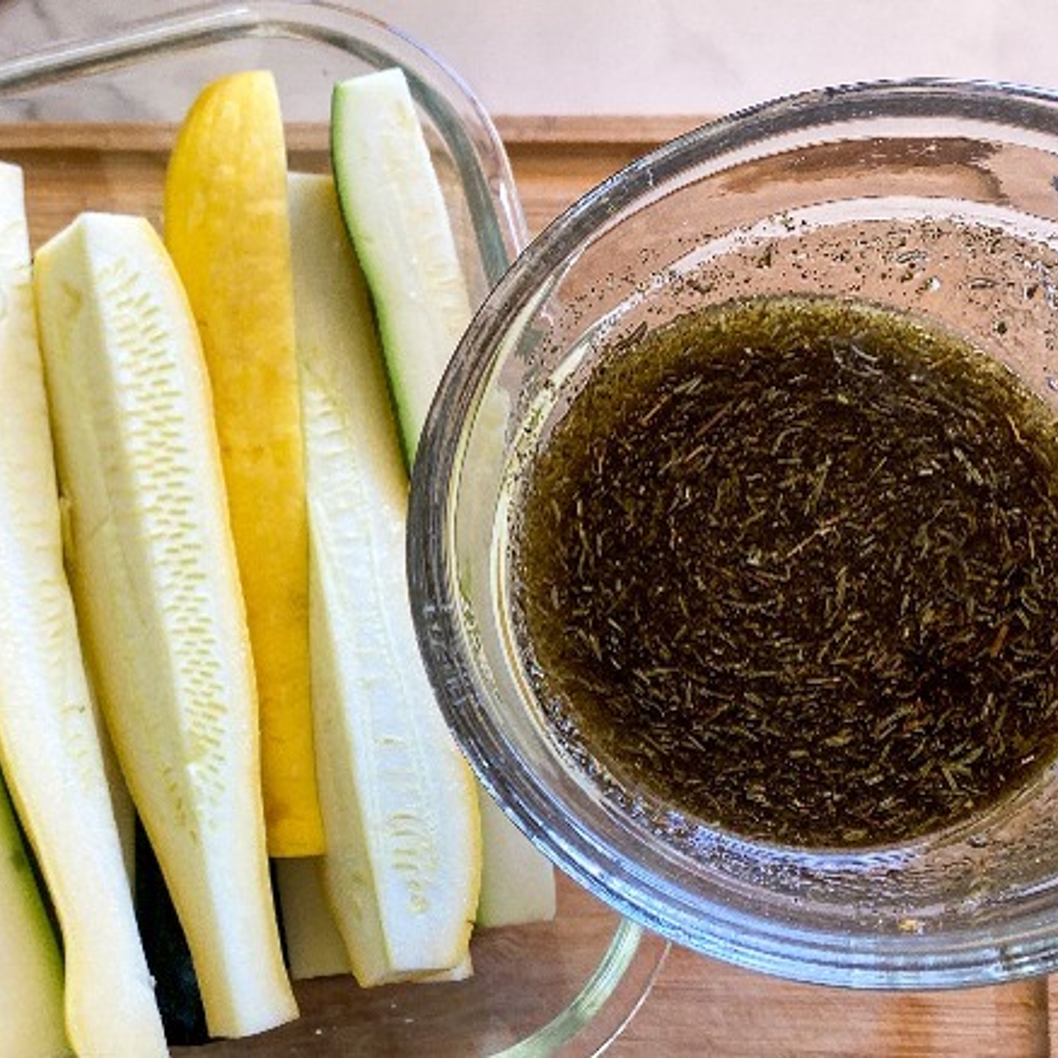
distance from the sliced yellow squash at (160, 593) to the sliced vegetable in dish at (419, 353)?
70 mm
The sliced yellow squash at (160, 593) width?
30 mm
Estimate depth: the sliced yellow squash at (160, 593).
569 mm
Work out how far the sliced vegetable in dish at (419, 353) is from the camera's viewpoint.
579 mm
Guess how far the oil and herb mixture at (815, 573) is from the lens.
548 mm
